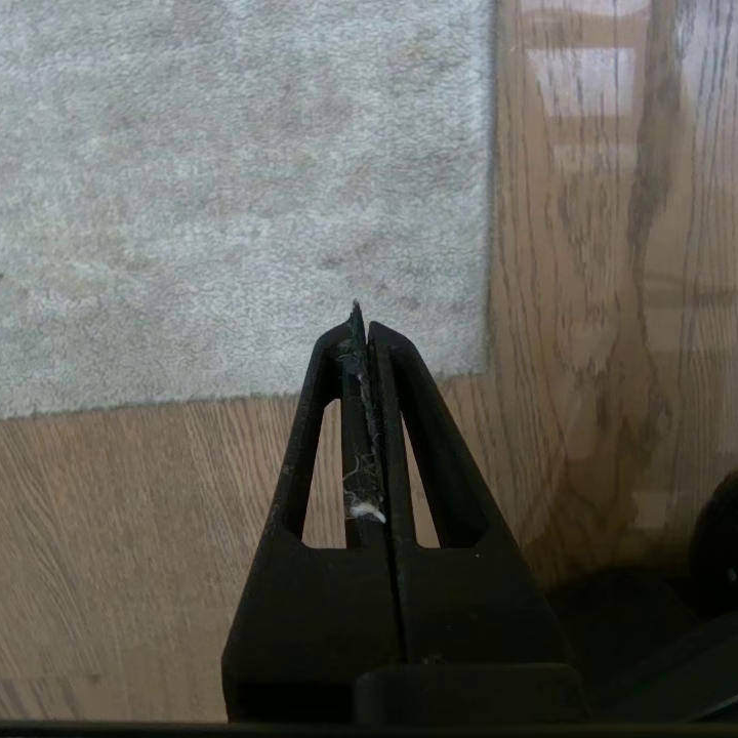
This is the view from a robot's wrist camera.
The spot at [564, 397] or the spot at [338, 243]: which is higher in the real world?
The spot at [338, 243] is higher.
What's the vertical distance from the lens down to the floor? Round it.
The camera is at 46 cm.
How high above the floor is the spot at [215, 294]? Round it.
Its height is 2 cm.
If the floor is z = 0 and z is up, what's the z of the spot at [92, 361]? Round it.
Its height is 2 cm.
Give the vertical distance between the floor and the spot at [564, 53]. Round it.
Its height is 0 cm.
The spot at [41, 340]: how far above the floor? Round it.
It's 2 cm up.
